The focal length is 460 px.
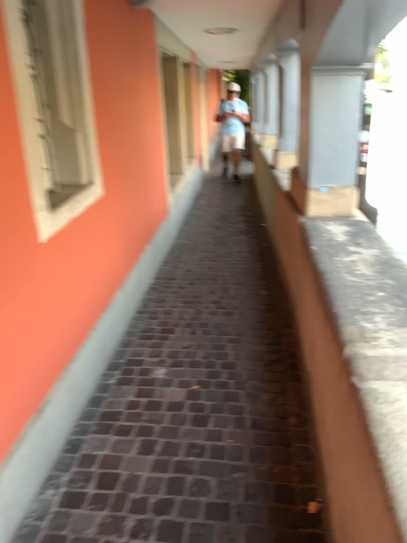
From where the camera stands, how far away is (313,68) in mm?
2561

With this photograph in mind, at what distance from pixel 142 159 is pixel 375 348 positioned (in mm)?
2746

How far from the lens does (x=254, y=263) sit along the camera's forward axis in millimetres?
4086

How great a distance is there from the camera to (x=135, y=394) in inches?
91.4

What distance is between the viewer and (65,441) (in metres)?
2.01

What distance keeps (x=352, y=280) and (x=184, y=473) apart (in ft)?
3.42

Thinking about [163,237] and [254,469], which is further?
[163,237]

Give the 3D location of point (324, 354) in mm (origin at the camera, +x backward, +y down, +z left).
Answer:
(-1590, 294, -419)

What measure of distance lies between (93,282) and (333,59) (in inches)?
68.6

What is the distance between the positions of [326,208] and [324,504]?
5.84 feet

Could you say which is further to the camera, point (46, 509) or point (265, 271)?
point (265, 271)

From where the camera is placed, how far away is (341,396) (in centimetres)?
136

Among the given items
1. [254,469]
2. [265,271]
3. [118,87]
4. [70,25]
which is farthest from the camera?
[265,271]

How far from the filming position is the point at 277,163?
14.8ft

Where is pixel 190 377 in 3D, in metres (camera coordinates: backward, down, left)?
(-2.44, 0.58, 0.07)

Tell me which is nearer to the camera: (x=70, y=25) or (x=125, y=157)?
(x=70, y=25)

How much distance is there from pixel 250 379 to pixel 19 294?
1283 millimetres

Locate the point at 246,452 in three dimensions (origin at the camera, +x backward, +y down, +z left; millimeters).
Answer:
(-1919, 767, -175)

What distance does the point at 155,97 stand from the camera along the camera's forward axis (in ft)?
13.6

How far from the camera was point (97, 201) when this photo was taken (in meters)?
2.56

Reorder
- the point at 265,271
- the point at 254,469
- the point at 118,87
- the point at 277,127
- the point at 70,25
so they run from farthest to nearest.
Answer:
the point at 277,127, the point at 265,271, the point at 118,87, the point at 70,25, the point at 254,469

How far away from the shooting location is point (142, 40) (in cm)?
357

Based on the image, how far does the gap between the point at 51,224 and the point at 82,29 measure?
1052 millimetres
